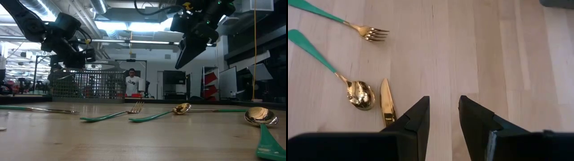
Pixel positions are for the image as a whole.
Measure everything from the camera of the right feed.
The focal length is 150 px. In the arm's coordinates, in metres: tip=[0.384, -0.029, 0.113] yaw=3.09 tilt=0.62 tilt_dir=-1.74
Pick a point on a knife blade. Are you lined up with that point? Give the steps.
Knife blade: at (387, 107)
Spot straight below the gripper: (432, 112)
Offset right in the image ≈ -0.064 m
Offset up in the image ≈ 0.005 m
Image right, in the arm's axes = (cos(yaw), sin(yaw)) = (cos(3.09), sin(3.09)) = (-0.999, 0.052)
Image up, in the arm's axes = (-sin(yaw), cos(yaw)) = (-0.052, -0.999)
Move = offset right × image right + offset up × image up = -0.064 × (-0.999, 0.052) + 0.005 × (-0.052, -0.999) = (0.064, -0.008) m
Goal = tip + move = (0.384, -0.029) + (0.064, -0.008) = (0.448, -0.037) m
Distance to move = √(0.064² + (-0.008)²) = 0.064 m
Lined up (within 0.02 m)? 0.064 ≥ 0.02, so no
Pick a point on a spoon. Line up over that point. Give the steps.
Spoon: at (359, 95)
Spot straight below the gripper: (432, 112)
Offset right in the image ≈ -0.099 m
Offset up in the image ≈ 0.019 m
Image right, in the arm's axes = (cos(yaw), sin(yaw)) = (cos(3.09), sin(3.09)) = (-0.999, 0.052)
Image up, in the arm's axes = (-sin(yaw), cos(yaw)) = (-0.052, -0.999)
Move = offset right × image right + offset up × image up = -0.099 × (-0.999, 0.052) + 0.019 × (-0.052, -0.999) = (0.098, -0.024) m
Goal = tip + move = (0.384, -0.029) + (0.098, -0.024) = (0.482, -0.053) m
Distance to move = √(0.098² + (-0.024)²) = 0.101 m
Lined up to begin with (within 0.02 m)? 0.101 ≥ 0.02, so no
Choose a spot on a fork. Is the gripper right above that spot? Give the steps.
Fork: at (369, 32)
Spot straight below the gripper: (432, 112)
Offset right in the image ≈ -0.100 m
Offset up in the image ≈ 0.120 m
Image right, in the arm's axes = (cos(yaw), sin(yaw)) = (cos(3.09), sin(3.09)) = (-0.999, 0.052)
Image up, in the arm's axes = (-sin(yaw), cos(yaw)) = (-0.052, -0.999)
Move = offset right × image right + offset up × image up = -0.100 × (-0.999, 0.052) + 0.120 × (-0.052, -0.999) = (0.094, -0.125) m
Goal = tip + move = (0.384, -0.029) + (0.094, -0.125) = (0.478, -0.154) m
Distance to move = √(0.094² + (-0.125)²) = 0.156 m
Lined up (within 0.02 m)? 0.156 ≥ 0.02, so no
